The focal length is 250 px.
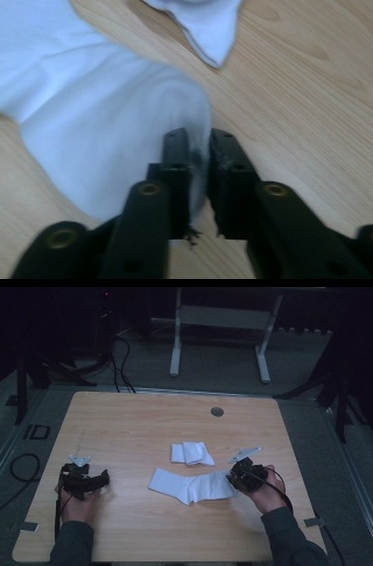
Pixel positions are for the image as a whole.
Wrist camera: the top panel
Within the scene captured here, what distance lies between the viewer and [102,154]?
0.518 ft

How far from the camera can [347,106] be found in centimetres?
20.0

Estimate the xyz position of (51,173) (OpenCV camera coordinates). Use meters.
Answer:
(-0.083, 0.021, 0.152)

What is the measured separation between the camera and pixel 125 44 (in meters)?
0.18

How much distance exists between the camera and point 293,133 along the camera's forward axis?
18.7 cm

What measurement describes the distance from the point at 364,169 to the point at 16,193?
0.24 meters

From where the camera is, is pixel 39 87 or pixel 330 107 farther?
pixel 330 107

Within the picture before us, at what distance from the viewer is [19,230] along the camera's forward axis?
0.14 metres

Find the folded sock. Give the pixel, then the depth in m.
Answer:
[205,27], 0.193 m

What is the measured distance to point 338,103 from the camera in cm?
19.9

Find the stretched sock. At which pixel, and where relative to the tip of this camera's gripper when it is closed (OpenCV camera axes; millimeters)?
(100,134), offset (-58, -10, 48)

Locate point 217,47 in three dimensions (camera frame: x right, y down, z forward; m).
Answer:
(0.023, -0.069, 0.191)

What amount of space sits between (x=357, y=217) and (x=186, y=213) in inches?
6.26

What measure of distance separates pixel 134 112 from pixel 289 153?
0.11 metres

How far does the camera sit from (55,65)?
166 mm

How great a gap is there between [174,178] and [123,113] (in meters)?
0.10

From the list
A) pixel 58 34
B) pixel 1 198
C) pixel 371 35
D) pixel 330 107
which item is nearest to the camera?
pixel 1 198

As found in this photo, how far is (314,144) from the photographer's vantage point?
0.19 m

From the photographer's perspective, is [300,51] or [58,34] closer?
[58,34]
